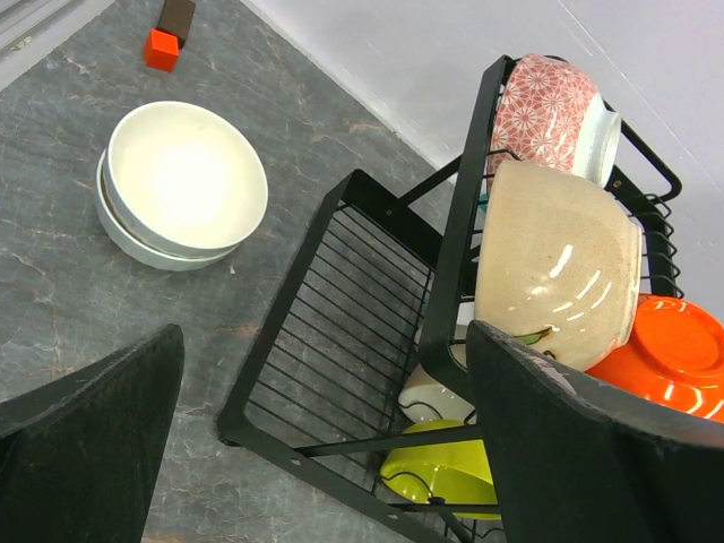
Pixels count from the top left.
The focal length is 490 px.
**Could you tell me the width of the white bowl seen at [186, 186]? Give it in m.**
Approximately 0.116 m.

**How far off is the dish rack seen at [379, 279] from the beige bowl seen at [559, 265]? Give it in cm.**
Approximately 33.8 cm.

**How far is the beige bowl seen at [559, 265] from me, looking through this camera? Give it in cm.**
Approximately 21.3 cm.

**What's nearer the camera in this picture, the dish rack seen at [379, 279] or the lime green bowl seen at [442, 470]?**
The lime green bowl.

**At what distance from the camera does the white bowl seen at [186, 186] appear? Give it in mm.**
Approximately 344 mm.

